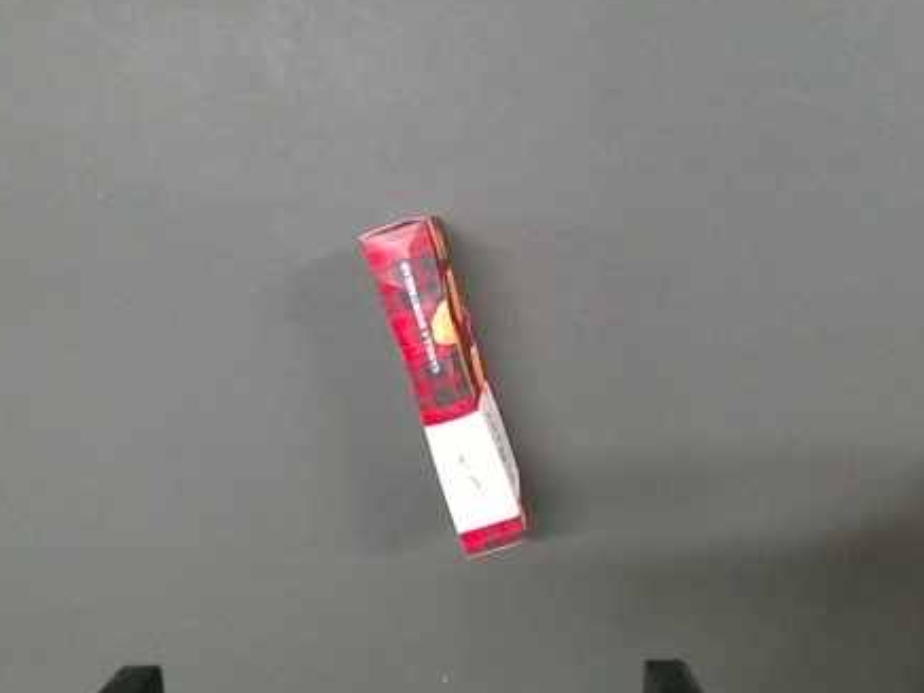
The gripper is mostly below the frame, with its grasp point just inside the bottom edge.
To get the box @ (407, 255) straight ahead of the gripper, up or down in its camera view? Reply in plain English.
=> Go up.
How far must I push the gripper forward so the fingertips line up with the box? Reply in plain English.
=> Something like 333 mm.
